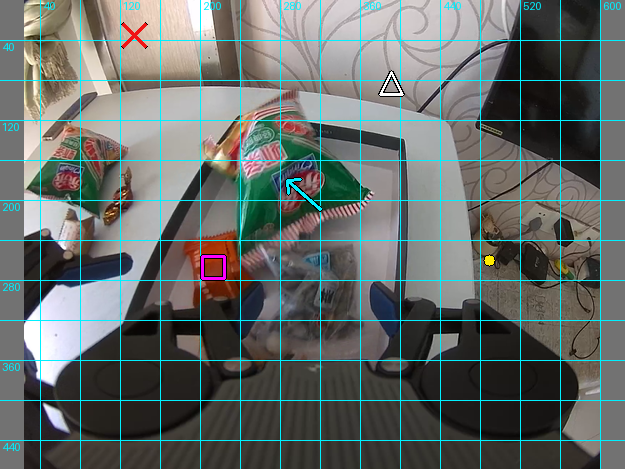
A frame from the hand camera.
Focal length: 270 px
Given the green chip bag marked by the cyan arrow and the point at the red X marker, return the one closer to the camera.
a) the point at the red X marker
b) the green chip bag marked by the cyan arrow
b
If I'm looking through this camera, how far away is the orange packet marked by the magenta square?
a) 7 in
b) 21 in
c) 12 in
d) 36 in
a
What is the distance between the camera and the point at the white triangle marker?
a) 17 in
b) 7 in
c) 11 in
a
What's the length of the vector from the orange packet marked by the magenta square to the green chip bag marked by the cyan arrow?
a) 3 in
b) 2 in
a
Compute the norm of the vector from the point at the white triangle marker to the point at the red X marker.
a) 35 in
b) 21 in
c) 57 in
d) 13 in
b
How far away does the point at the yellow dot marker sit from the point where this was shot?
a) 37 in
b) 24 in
b
